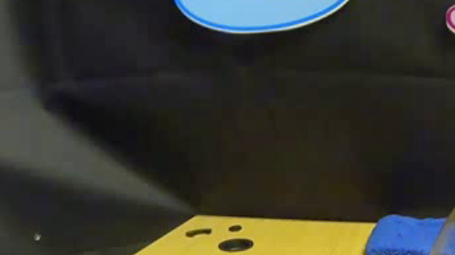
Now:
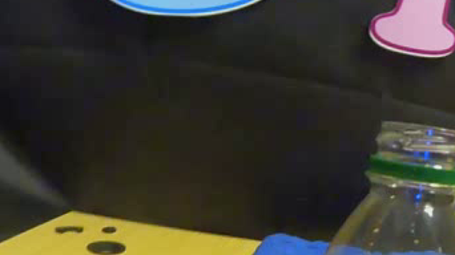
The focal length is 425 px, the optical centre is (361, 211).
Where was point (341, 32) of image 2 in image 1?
[420, 27]
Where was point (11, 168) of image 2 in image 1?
[133, 184]
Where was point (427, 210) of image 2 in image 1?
out of view
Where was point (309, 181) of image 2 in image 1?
[415, 166]
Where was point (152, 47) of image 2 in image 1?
[248, 62]
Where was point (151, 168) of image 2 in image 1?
[268, 169]
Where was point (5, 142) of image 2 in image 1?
[123, 162]
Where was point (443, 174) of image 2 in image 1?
out of view
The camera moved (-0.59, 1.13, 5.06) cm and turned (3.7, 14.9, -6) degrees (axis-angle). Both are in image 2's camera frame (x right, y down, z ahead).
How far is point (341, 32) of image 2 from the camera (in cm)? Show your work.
Match in image 1: (420, 27)
Lens distortion: too large to triangulate
Estimated depth: about 49.2 cm
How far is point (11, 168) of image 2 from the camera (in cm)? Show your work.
Match in image 1: (133, 184)
Lens distortion: too large to triangulate
Estimated depth: about 49.0 cm
